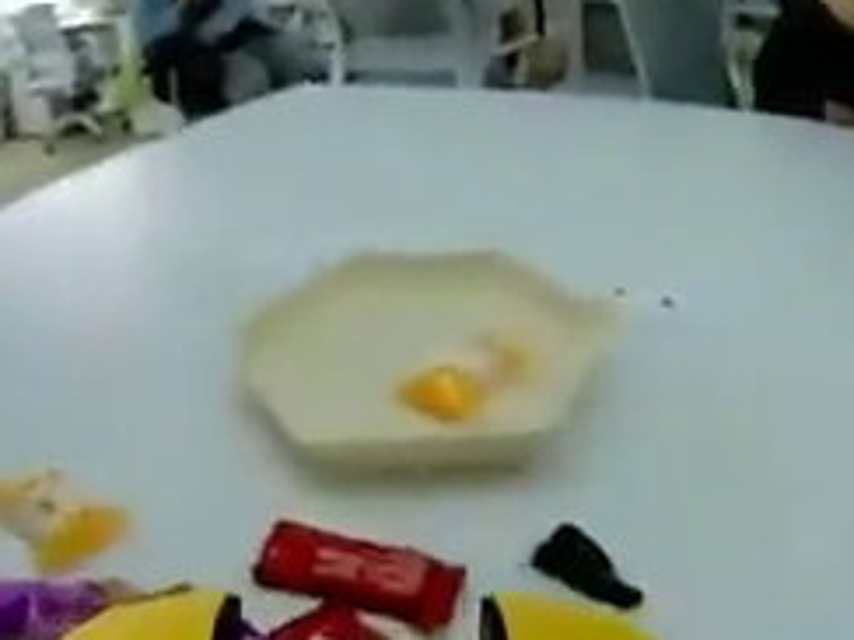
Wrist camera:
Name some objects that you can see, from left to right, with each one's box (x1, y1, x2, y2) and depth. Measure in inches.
office chair: [14, 3, 108, 154], 168.7 in
beige octagonal plate: [242, 252, 620, 472], 17.2 in
red candy wrapper: [256, 521, 466, 633], 10.5 in
black plastic piece: [532, 525, 644, 612], 10.9 in

